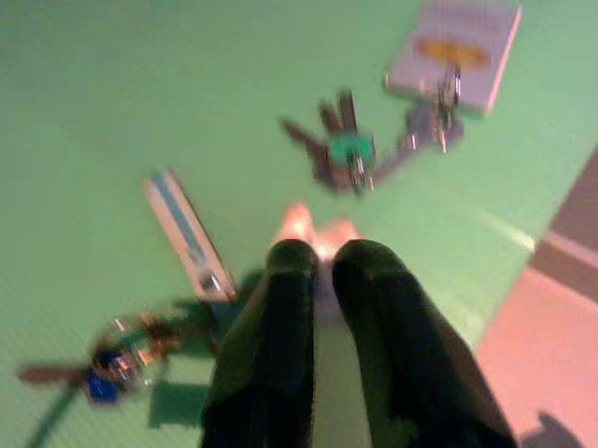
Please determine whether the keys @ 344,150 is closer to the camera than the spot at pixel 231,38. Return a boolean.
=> true
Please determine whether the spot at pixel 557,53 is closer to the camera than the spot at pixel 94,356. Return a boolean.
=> false
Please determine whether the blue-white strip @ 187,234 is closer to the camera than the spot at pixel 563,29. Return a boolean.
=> true
